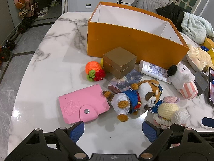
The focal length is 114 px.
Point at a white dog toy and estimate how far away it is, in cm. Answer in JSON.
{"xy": [184, 80], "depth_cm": 30.2}
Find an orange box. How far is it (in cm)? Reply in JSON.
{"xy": [133, 44], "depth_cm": 27.2}
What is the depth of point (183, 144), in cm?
6.4
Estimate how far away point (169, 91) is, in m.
0.328
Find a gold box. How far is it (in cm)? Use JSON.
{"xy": [120, 62], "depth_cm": 24.8}
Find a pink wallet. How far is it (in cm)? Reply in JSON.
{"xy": [83, 103], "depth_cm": 23.6}
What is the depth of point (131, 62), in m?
0.264
